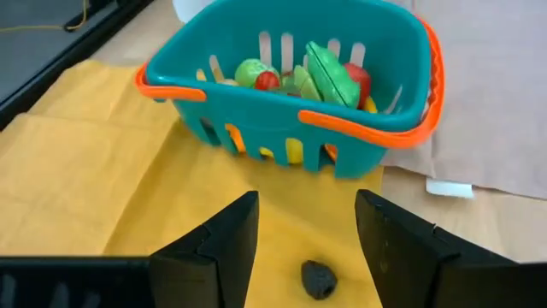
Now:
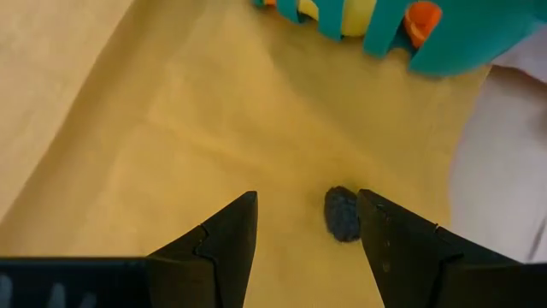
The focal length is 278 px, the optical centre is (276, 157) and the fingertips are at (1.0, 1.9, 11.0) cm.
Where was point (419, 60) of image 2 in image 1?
[338, 168]
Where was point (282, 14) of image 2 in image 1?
[251, 157]
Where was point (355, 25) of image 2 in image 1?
[296, 157]
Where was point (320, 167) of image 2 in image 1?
[293, 249]
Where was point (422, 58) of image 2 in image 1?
[340, 166]
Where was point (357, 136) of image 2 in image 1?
[315, 224]
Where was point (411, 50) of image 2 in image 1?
[333, 164]
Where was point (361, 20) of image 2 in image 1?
[298, 153]
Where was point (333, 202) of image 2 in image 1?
[307, 271]
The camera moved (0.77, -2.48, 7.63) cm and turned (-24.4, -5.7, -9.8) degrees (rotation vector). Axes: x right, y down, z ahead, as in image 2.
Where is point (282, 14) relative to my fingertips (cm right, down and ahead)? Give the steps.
Match in image 1: (251, 157)
Lens distortion: small, but there's too little parallax to triangulate reliably
Estimated depth ≈ 16.7 cm
Right of the camera = (x - centre x) × depth / focal length = (282 - 276) × 16.7 / 278 = 0.4 cm
Down from the camera = (y - centre y) × depth / focal length = (14 - 157) × 16.7 / 278 = -8.6 cm
From the fingertips = (right, down, depth) - fingertips = (0.4, -8.6, 16.7) - (1.0, 1.9, 11.0) = (-0.6, -10.5, 5.7) cm
Is that point where the fingertips would close? no
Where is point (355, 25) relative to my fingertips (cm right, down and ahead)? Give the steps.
Match in image 1: (296, 157)
Lens distortion: small
With the camera's turn undone = (296, 157) rotated by (24.4, 5.7, 9.8) degrees = (338, 37)
Disparity in x = 338 - 355 = -17 px
Pixels from centre = 338 - 276 = 62 px
Depth = (focal length × move right - pixels from centre × move ahead) / disparity = (278 × 0.77 - 62 × 7.63) / (-17) = (214.06 - 473.06) / (-17) = -259 / (-17) = 15.2 cm
Right of the camera = (x - centre x) × depth / focal length = (355 - 276) × 15.2 / 278 = 4.3 cm
Down from the camera = (y - centre y) × depth / focal length = (25 - 157) × 15.2 / 278 = -7.2 cm
From the fingertips = (right, down, depth) - fingertips = (4.3, -7.2, 15.2) - (1.0, 1.9, 11.0) = (3.3, -9.1, 4.2) cm
Is that point where the fingertips would close? no
